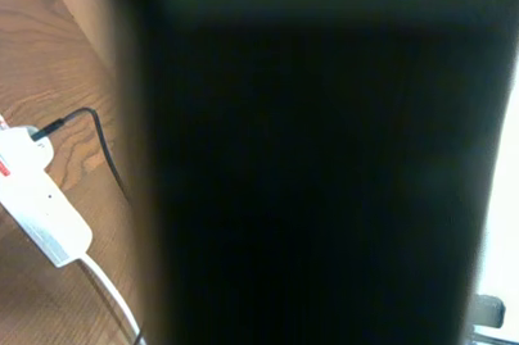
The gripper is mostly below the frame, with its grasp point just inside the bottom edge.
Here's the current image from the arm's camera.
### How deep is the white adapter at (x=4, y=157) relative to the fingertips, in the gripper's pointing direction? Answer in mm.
Looks like 296 mm.

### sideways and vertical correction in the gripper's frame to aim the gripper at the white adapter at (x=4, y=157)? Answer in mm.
The gripper should go 264 mm to the left and 72 mm down.

